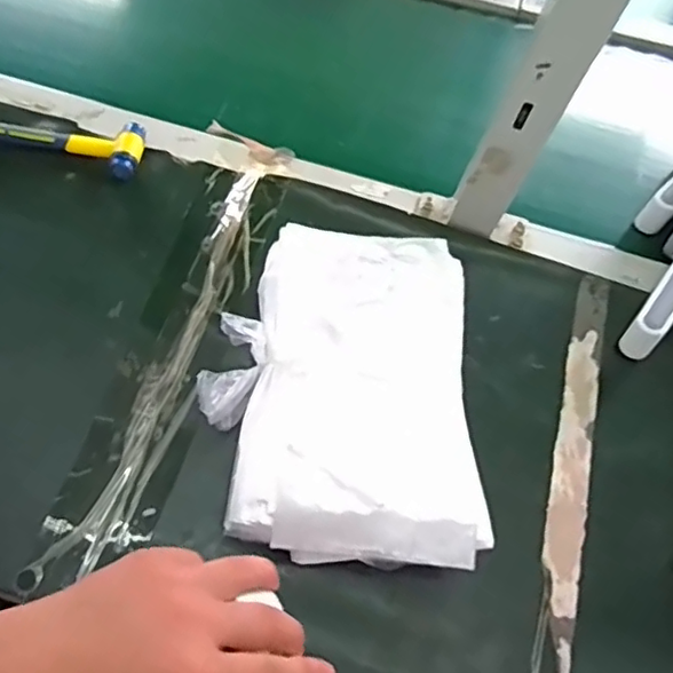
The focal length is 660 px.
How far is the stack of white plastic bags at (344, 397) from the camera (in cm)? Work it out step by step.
Endpoints: (340, 232), (340, 562)
Actual span ≈ 24.6 cm
Apparent span = 562 − 232 = 330 px
Depth = focal length × actual span ÷ apparent span = 660 × 24.6 ÷ 330 = 49.2 cm
